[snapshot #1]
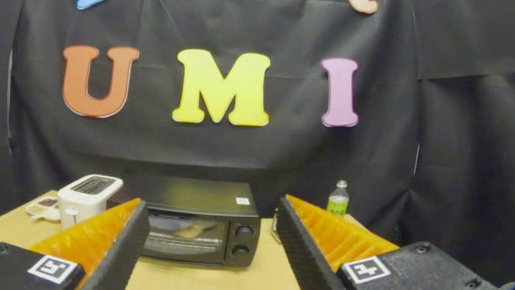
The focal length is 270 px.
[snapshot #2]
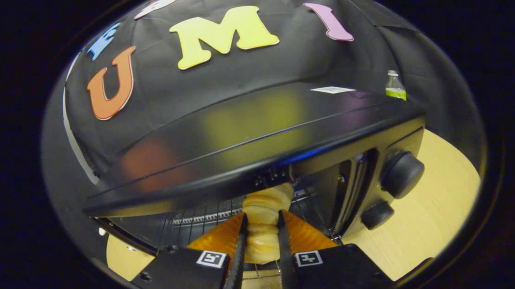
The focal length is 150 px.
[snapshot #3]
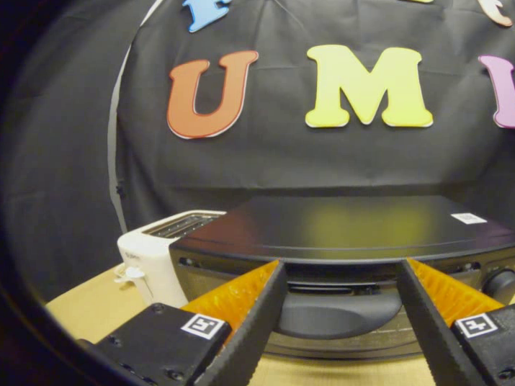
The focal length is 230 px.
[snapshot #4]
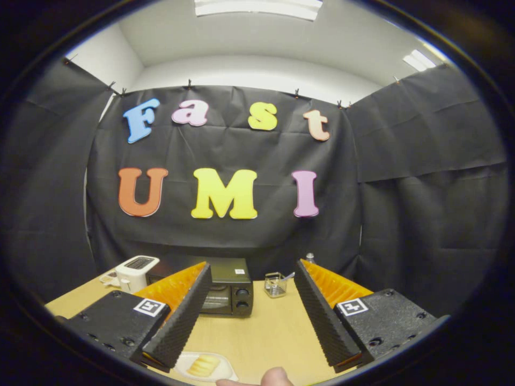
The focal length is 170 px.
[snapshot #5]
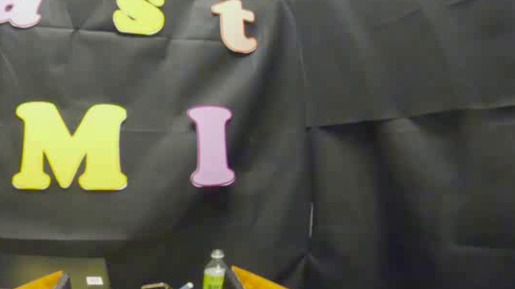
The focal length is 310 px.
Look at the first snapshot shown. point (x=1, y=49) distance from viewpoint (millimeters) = 590
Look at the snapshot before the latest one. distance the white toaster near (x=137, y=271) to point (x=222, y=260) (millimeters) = 349
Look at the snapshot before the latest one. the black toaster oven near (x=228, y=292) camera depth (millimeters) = 421
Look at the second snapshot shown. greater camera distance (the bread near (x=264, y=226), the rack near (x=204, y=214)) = rack
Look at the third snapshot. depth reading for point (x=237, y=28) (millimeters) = 608
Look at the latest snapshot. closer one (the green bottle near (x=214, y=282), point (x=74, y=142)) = green bottle near (x=214, y=282)
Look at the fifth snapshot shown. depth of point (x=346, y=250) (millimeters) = 988
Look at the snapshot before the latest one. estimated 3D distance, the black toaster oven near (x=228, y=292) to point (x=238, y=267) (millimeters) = 141
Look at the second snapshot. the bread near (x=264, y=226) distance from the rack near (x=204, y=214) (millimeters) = 116
